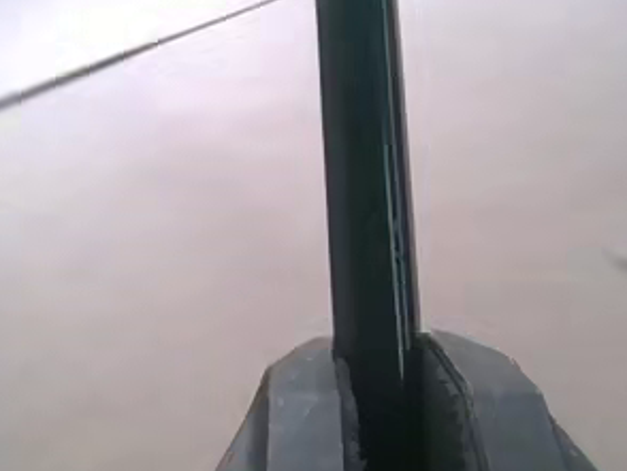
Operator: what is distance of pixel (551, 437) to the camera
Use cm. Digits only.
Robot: 7.2
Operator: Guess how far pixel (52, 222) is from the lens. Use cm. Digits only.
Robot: 21.7
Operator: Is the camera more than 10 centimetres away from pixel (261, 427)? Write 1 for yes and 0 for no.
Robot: 0
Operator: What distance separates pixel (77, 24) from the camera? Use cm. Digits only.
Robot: 28.3
